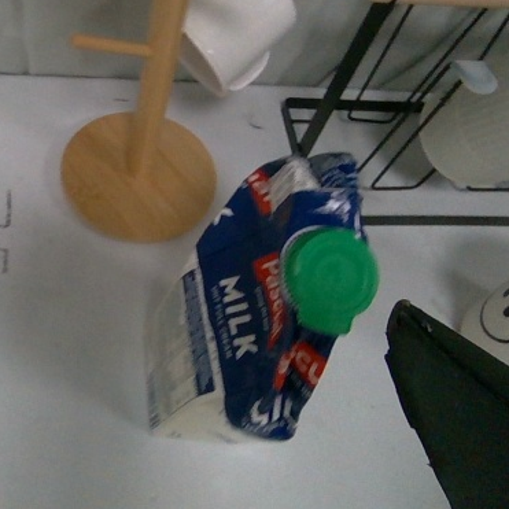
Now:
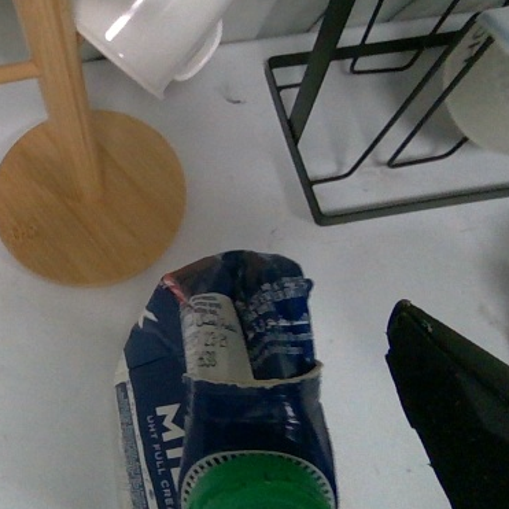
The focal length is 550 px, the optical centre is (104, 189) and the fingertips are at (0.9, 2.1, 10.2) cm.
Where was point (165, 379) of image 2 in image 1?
[231, 261]
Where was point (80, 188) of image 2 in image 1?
[139, 163]
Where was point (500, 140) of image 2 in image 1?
[457, 169]
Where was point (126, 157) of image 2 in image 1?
[172, 151]
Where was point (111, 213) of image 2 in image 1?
[158, 189]
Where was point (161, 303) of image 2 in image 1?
[238, 201]
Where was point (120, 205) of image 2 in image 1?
[164, 185]
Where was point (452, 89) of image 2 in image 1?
[426, 123]
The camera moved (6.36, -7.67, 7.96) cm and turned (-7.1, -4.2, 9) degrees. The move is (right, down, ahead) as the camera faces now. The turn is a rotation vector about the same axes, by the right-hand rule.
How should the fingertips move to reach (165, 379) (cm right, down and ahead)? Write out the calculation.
Match in image 1: (231, 261)
Lens distortion: small
Corrected for the turn = (231, 261) rotated by (7.1, 4.2, -9) degrees = (278, 169)
Shift in y = 169 - 379 = -210 px
Pixels from centre = 169 - 189 = -20 px
Depth = (focal length · move down - pixels from centre · move ahead) / shift = (550 · (-7.67) - (-20) · 7.96) / (-210) = (-4218.5 - (-159.2)) / (-210) = -4059.3 / (-210) = 19.3 cm
Right of the camera = (x - centre x) · depth / focal length = (165 - 104) · 19.3 / 550 = 2.1 cm
Down from the camera = (y - centre y) · depth / focal length = (379 - 189) · 19.3 / 550 = 6.7 cm
Offset = (right, down, depth) - fingertips = (2.1, 6.7, 19.3) - (0.9, 2.1, 10.2) = (1.2, 4.6, 9.1) cm
Between the fingers? no
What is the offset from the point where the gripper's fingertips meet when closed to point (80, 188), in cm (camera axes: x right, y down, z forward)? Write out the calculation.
Match in image 1: (139, 163)
Lens distortion: small
Corrected for the turn = (139, 163) rotated by (7.1, 4.2, -9) degrees = (170, 85)
Shift in y = 85 - 188 = -103 px
Pixels from centre = 85 - 189 = -104 px
Depth = (focal length · move down - pixels from centre · move ahead) / shift = (550 · (-7.67) - (-104) · 7.96) / (-103) = (-4218.5 - (-827.84)) / (-103) = -3390.66 / (-103) = 32.9 cm
Right of the camera = (x - centre x) · depth / focal length = (80 - 104) · 32.9 / 550 = -1.4 cm
Down from the camera = (y - centre y) · depth / focal length = (188 - 189) · 32.9 / 550 = -0.1 cm
Offset = (right, down, depth) - fingertips = (-1.4, -0.1, 32.9) - (0.9, 2.1, 10.2) = (-2.3, -2.2, 22.7) cm
Between the fingers? no
